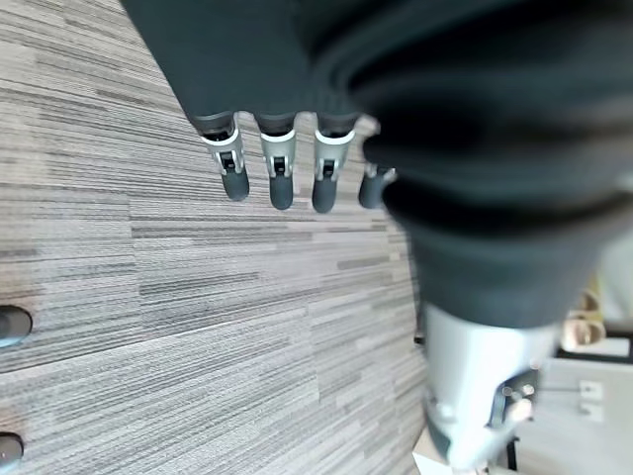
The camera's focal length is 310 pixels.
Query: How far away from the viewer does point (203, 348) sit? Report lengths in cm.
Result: 64.4 centimeters
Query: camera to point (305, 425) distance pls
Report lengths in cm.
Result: 80.7 centimeters
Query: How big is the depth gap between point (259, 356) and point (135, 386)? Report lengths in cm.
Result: 17.6 centimeters
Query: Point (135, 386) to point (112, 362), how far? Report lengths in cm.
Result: 6.2 centimeters
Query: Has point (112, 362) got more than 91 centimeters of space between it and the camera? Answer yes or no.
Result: no
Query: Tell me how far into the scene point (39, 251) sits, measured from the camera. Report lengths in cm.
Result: 47.4 centimeters
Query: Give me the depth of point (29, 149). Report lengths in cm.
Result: 47.5 centimeters
